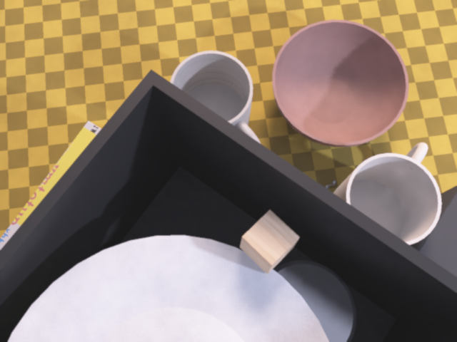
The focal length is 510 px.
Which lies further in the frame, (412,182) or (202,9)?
(202,9)

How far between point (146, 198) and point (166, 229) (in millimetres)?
44

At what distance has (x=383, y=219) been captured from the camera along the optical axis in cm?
55.5

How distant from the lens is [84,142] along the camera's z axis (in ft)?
1.770

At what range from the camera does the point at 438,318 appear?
1.360 ft

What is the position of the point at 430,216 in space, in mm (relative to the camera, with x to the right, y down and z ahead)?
(190, 43, 480)

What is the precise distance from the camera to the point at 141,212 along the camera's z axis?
547 millimetres

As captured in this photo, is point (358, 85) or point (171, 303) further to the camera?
point (358, 85)

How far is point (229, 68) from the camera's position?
545 millimetres

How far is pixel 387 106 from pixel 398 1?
0.517ft

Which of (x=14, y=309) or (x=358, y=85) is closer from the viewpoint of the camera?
(x=14, y=309)

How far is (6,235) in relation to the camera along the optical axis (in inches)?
20.23

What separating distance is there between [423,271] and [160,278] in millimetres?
189

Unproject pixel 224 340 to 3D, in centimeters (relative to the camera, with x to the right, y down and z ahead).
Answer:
(-0.3, 12.7, 38.0)

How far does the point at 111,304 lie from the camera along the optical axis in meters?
0.378

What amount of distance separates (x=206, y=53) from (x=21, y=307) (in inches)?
11.61

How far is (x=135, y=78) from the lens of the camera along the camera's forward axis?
0.601m
